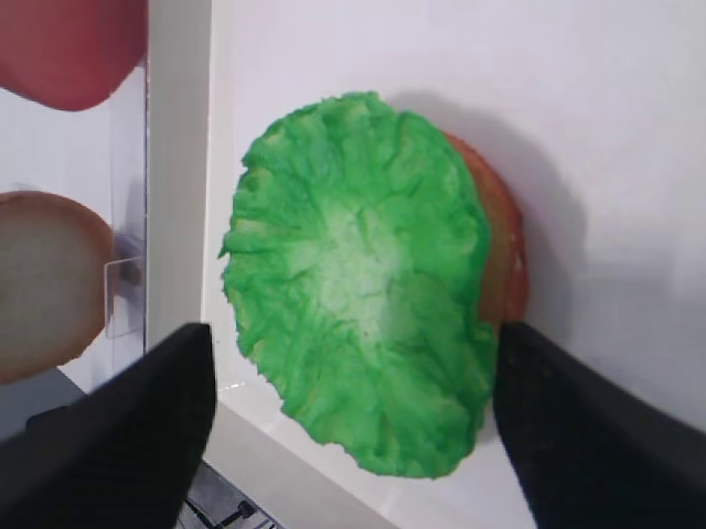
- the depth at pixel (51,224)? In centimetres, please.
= 26.0
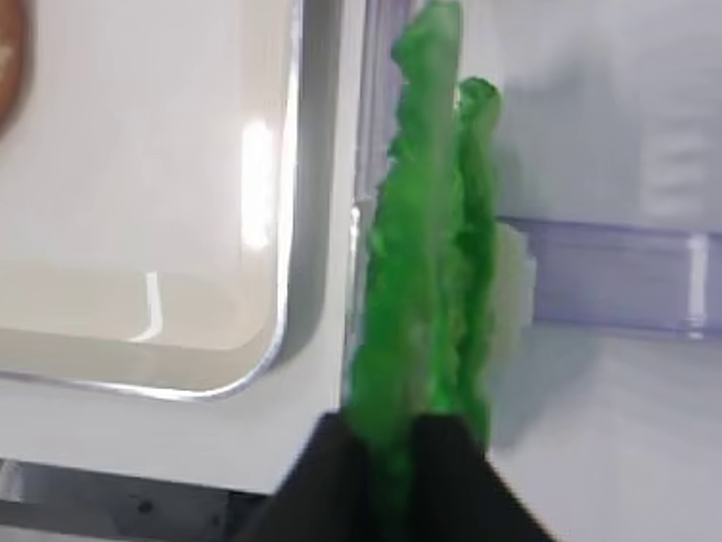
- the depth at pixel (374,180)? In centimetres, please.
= 30.4
